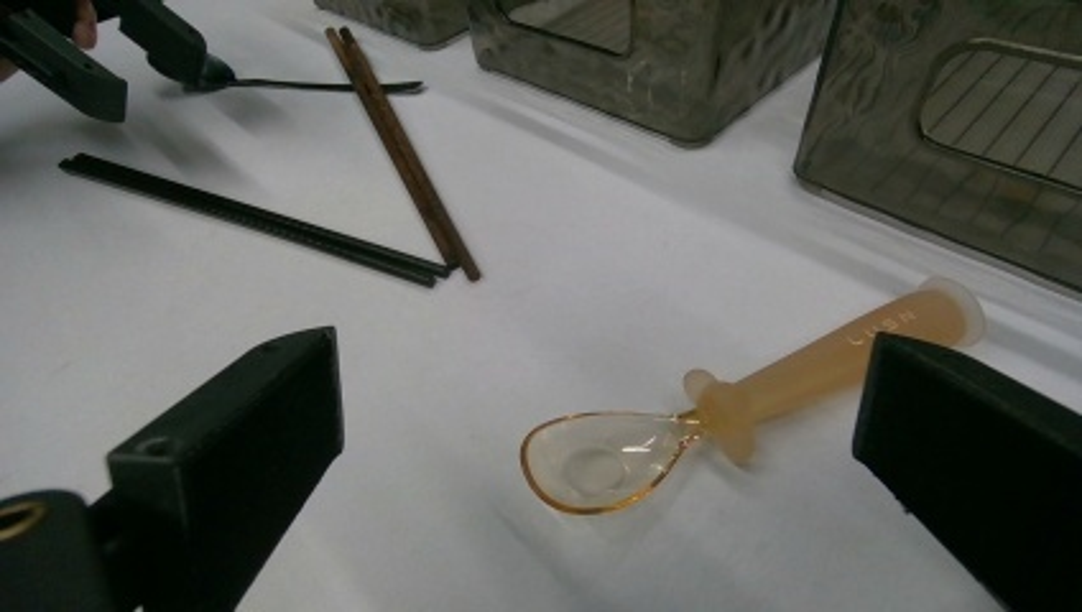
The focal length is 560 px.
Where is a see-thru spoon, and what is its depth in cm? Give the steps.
Pixel: (598, 457)
Endpoints: (531, 485), (983, 316)
Apparent span = √((983 − 531)² + (485 − 316)²) = 483 px
Physical span ≈ 13.6 cm
Distance from the camera = focal length × physical span / apparent span = 560 × 13.6 / 483 = 15.8 cm
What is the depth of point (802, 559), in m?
0.125
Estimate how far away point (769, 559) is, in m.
0.126
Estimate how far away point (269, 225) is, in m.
0.233
